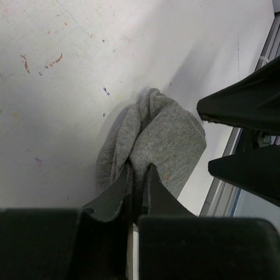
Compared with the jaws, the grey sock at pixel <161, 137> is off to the right.
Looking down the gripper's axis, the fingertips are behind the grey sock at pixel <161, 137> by 14 millimetres.
